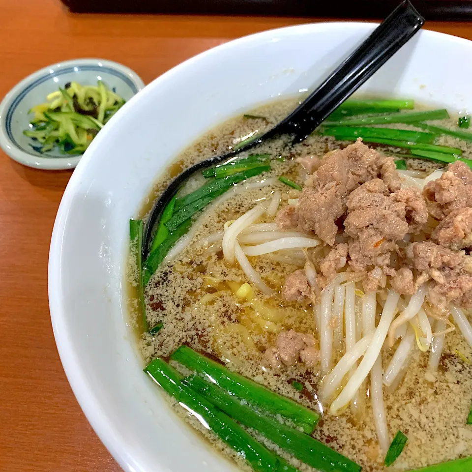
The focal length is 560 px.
The chopped green onion at x=247, y=388 is at a depth of 19.4 cm.
Of the surface at x=215, y=105 and the surface at x=338, y=180, the shallower in depth is the surface at x=338, y=180.
The segment joining the surface at x=338, y=180 and the chopped green onion at x=247, y=388 has a length of 8.0 cm.
The camera is separated from the surface at x=226, y=129 by 25.6 cm.
From where the picture was taken, the surface at x=314, y=127 is about 25.2 cm away.
The actual distance between the surface at x=314, y=127 and the surface at x=226, y=129 is close to 4.0 cm.
